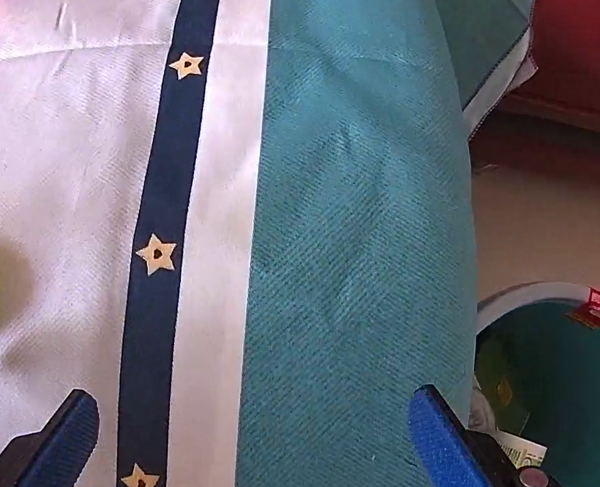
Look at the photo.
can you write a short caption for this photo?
a table covered in a white, navy and teal cloth with gold stars, next to a round bin on the floor.
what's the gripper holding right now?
it doesn't seem to be holding anything, the jaws are open with just cloth visible between them.
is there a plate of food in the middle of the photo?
no, there isn't
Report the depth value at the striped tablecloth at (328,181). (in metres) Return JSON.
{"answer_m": 0.168}
